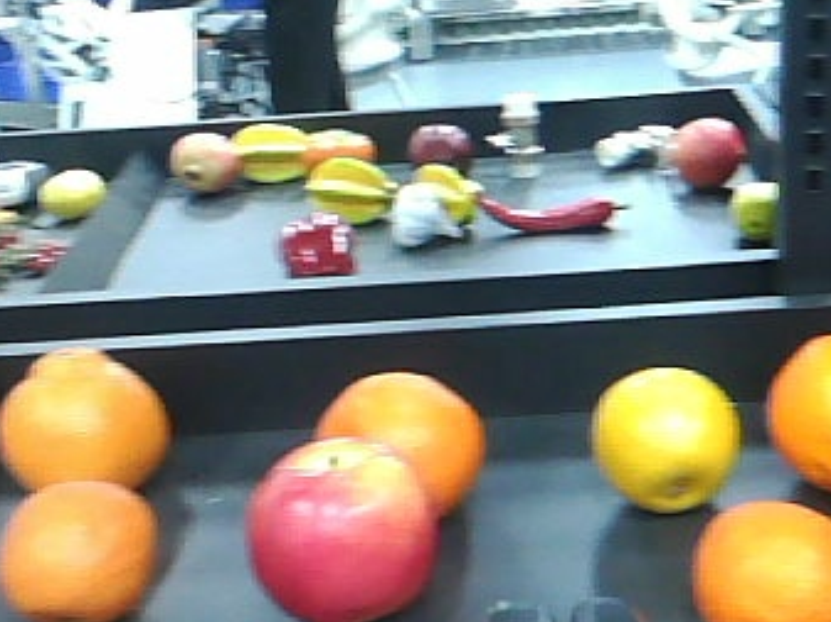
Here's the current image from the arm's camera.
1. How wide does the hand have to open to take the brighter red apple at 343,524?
about 9.1 cm
